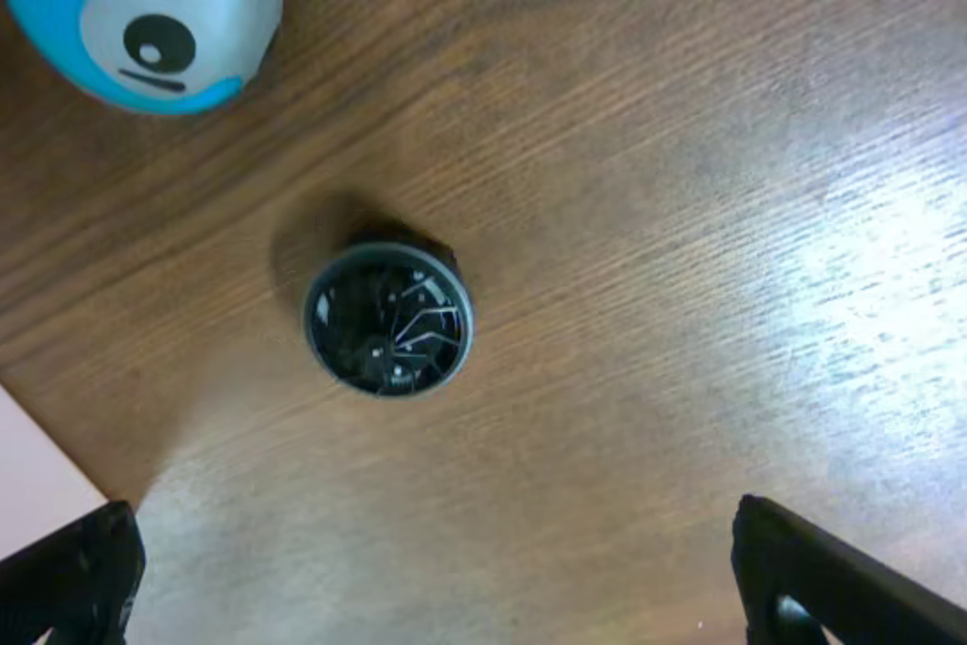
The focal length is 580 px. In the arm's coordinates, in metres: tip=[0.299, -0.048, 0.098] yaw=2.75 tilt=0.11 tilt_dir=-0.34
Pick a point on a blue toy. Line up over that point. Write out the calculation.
Blue toy: pixel (158, 54)
Where the gripper would land: (454, 317)
Offset right in the image: about -0.063 m
Offset up in the image: about 0.070 m
Image right, in the arm's axes = (cos(yaw), sin(yaw)) = (cos(2.75), sin(2.75)) = (-0.924, 0.382)
Image up, in the arm's axes = (-sin(yaw), cos(yaw)) = (-0.382, -0.924)
Move = offset right * image right + offset up * image up = -0.063 * (-0.924, 0.382) + 0.070 * (-0.382, -0.924) = (0.031, -0.089) m
Goal = tip + move = (0.299, -0.048) + (0.031, -0.089) = (0.330, -0.137) m
Length of the move = sqrt(0.031^2 + (-0.089)^2) = 0.094 m
Lined up already (within 0.02 m)? 0.094 >= 0.02, so no
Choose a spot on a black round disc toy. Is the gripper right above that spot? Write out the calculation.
Black round disc toy: pixel (387, 312)
Where the gripper would land: (454, 317)
Offset right in the image: about -0.020 m
Offset up in the image: about 0.001 m
Image right, in the arm's axes = (cos(yaw), sin(yaw)) = (cos(2.75), sin(2.75)) = (-0.924, 0.382)
Image up, in the arm's axes = (-sin(yaw), cos(yaw)) = (-0.382, -0.924)
Move = offset right * image right + offset up * image up = -0.020 * (-0.924, 0.382) + 0.001 * (-0.382, -0.924) = (0.018, -0.009) m
Goal = tip + move = (0.299, -0.048) + (0.018, -0.009) = (0.317, -0.057) m
Length of the move = sqrt(0.018^2 + (-0.009)^2) = 0.02012 m
Lined up (within 0.02 m)? 0.02012 >= 0.02, so no
